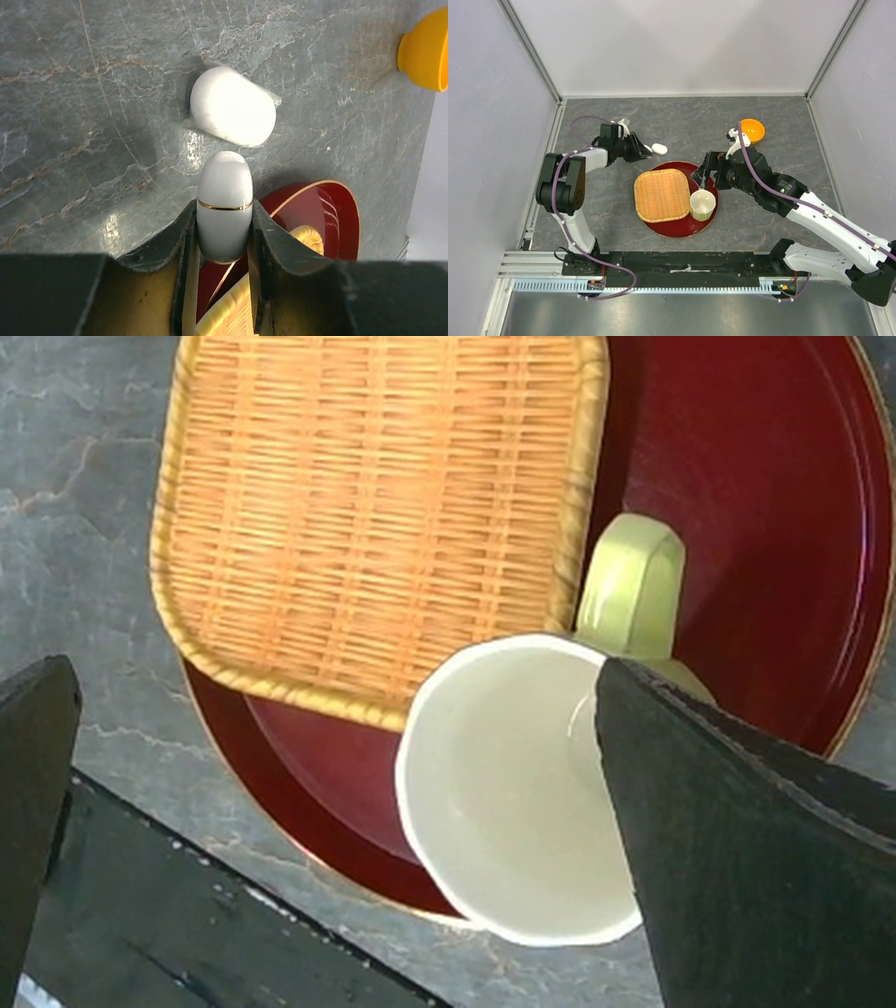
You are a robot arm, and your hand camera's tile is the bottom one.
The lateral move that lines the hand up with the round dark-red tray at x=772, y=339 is 156 mm right.
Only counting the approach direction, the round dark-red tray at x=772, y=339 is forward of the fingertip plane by 186 mm.
